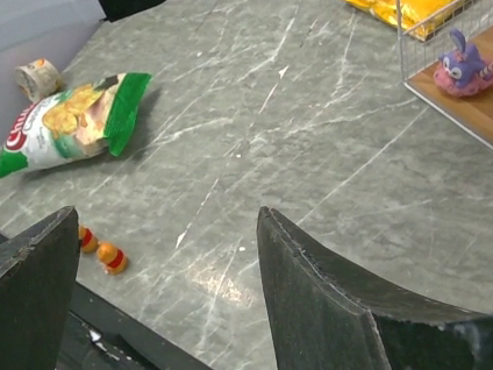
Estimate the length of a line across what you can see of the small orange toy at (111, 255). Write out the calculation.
Real span ≈ 4.6 cm
Opposite edges: (103, 242), (120, 271)
Apparent span = sqrt((120 - 103)^2 + (271 - 242)^2) = 34 px
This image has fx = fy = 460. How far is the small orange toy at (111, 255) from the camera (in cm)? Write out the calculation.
Depth = focal length * real span / apparent span = 460 * 4.6 / 34 = 62.2 cm
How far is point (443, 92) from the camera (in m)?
0.542
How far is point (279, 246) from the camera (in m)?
0.111
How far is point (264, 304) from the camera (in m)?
0.500
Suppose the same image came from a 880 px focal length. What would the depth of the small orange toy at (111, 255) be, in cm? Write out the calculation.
Depth = focal length * real span / apparent span = 880 * 4.6 / 34 = 119.1 cm
